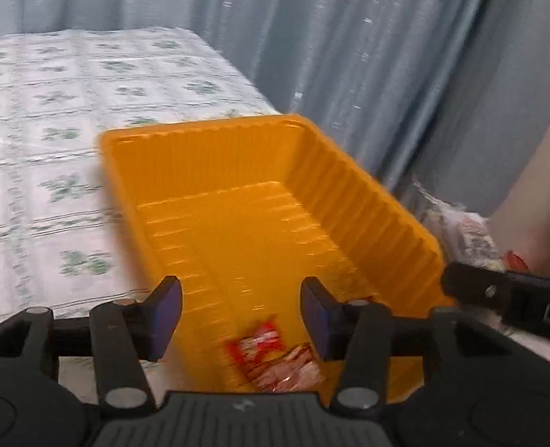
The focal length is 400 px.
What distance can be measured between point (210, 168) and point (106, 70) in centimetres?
28.1

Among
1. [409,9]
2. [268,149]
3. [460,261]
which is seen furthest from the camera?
[409,9]

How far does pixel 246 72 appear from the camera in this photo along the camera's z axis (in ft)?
3.172

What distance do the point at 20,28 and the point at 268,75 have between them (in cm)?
61.9

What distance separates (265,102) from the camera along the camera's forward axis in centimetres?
53.3

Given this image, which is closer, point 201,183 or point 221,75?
point 201,183

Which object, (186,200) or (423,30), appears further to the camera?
(423,30)

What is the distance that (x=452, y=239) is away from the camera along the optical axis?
20.9cm

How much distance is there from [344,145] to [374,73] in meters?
0.275

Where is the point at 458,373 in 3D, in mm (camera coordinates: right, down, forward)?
(36, 29, 67)

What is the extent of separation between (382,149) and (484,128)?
1.369 ft

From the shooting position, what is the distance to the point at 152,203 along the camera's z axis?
13.32 inches

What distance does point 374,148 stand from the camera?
1.355m

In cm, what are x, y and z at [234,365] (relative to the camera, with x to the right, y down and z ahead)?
(-2.5, 9.3, 24.7)

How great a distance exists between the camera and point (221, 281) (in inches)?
11.93

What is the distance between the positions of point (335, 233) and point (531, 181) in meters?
1.290

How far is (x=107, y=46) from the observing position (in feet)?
1.854

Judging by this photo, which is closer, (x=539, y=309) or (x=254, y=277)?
(x=539, y=309)

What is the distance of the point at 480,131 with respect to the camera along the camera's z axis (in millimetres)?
1077

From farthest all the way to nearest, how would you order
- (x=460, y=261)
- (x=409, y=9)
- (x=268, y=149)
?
1. (x=409, y=9)
2. (x=268, y=149)
3. (x=460, y=261)

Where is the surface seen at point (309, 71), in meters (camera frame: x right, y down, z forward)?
(0.089, -0.375, 0.930)

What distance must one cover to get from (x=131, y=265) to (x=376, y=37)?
1.105 meters

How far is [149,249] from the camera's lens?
0.224m
